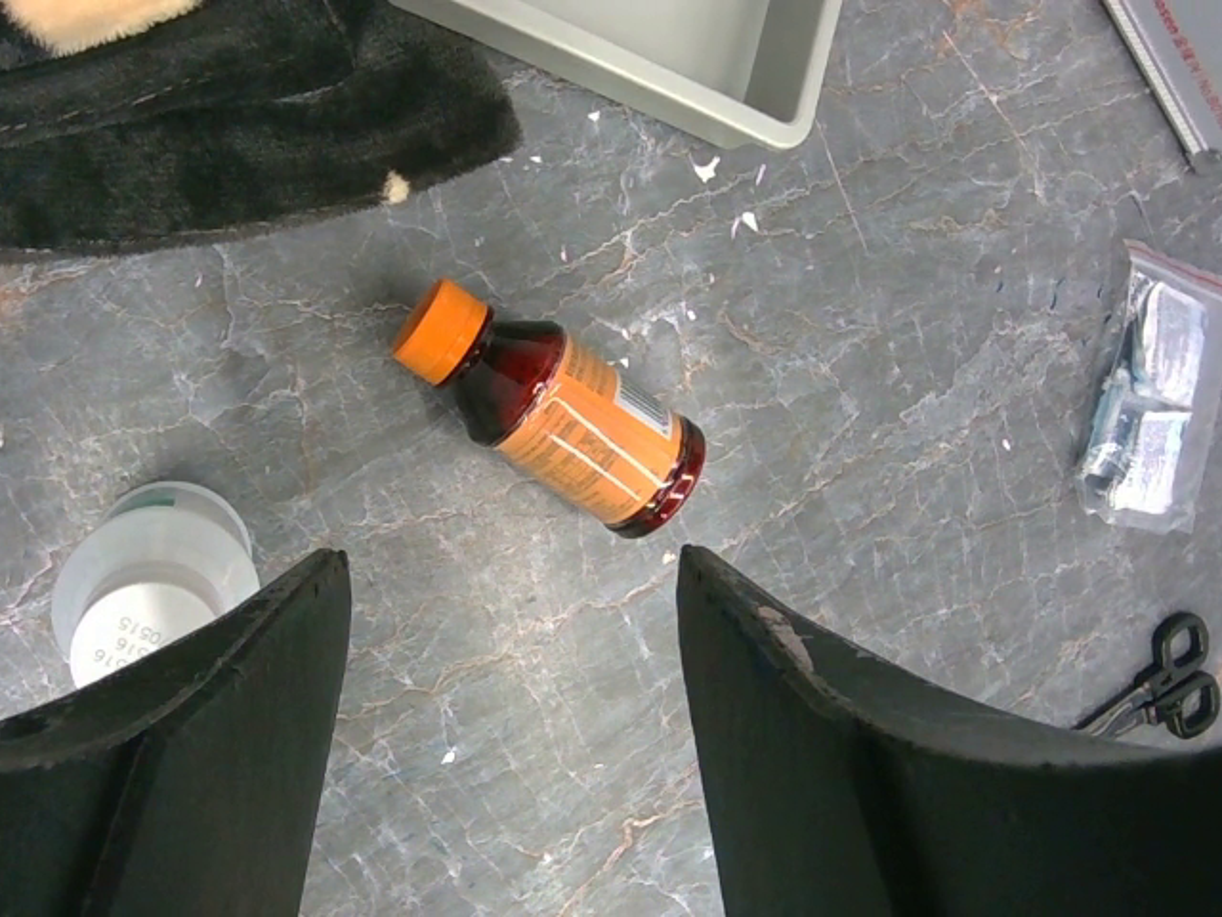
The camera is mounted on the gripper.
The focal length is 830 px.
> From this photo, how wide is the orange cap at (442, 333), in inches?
For the orange cap at (442, 333), the width is 0.7 in.
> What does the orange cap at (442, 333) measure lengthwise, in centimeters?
The longest visible dimension of the orange cap at (442, 333) is 2.8 cm.
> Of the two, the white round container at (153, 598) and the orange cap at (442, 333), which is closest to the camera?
Of the white round container at (153, 598) and the orange cap at (442, 333), nearest the camera position is the white round container.
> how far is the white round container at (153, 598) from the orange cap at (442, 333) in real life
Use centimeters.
The distance of the orange cap at (442, 333) from the white round container at (153, 598) is about 11.1 cm.
